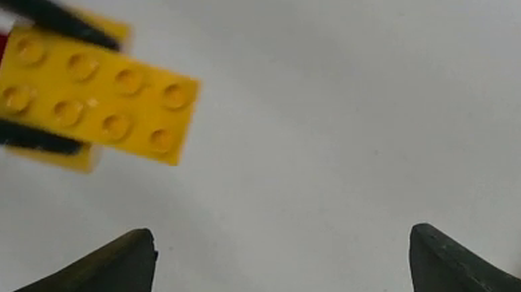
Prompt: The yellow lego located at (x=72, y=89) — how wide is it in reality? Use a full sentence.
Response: For the yellow lego located at (x=72, y=89), the width is 32 millimeters.

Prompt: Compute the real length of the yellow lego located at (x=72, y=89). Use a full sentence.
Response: End to end, the yellow lego located at (x=72, y=89) spans about 64 millimeters.

